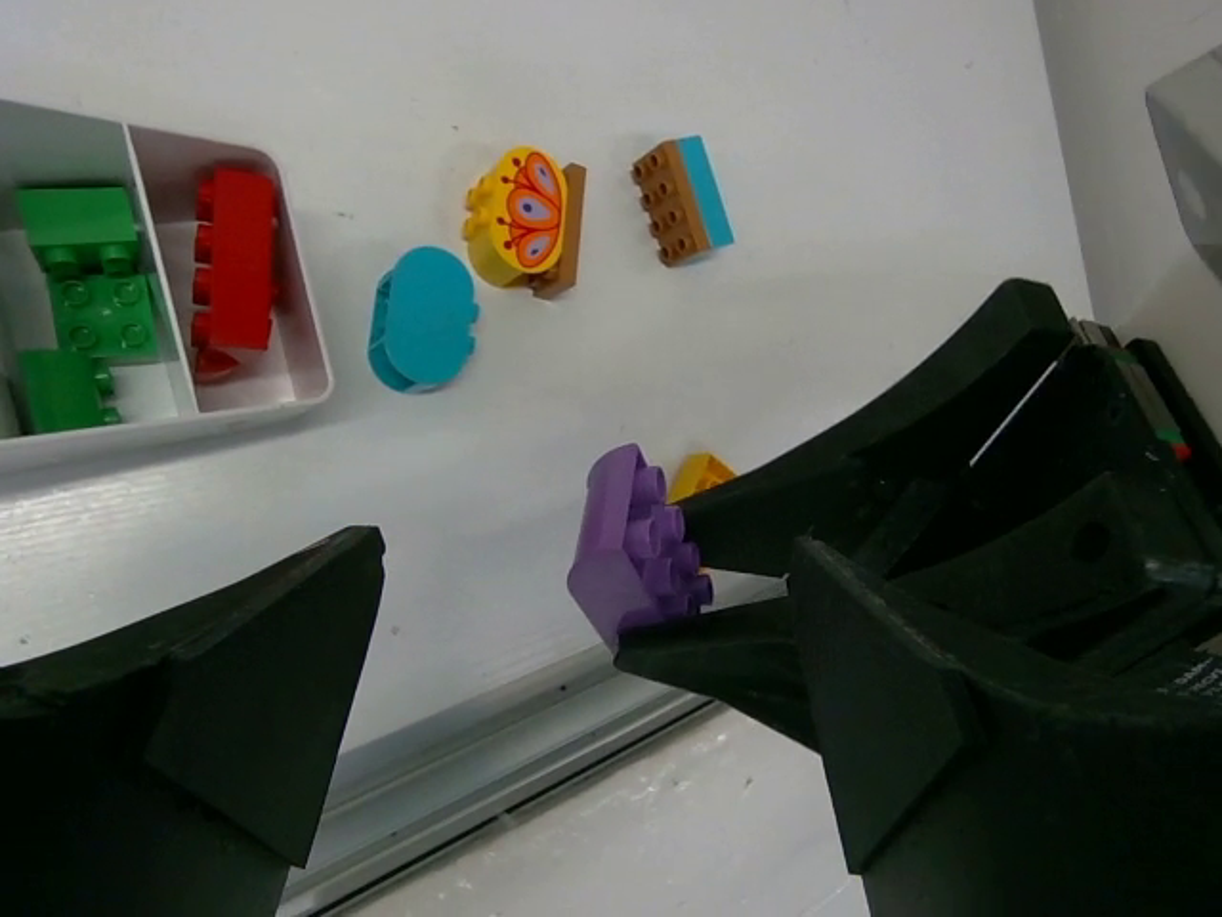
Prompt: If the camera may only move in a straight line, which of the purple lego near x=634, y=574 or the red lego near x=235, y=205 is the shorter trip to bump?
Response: the purple lego

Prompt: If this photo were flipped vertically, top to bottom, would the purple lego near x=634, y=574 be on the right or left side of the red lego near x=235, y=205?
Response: right

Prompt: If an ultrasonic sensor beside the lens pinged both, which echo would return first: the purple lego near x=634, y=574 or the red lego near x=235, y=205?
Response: the purple lego

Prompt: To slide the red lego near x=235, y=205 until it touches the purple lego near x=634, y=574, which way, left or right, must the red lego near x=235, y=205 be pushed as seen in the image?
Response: right

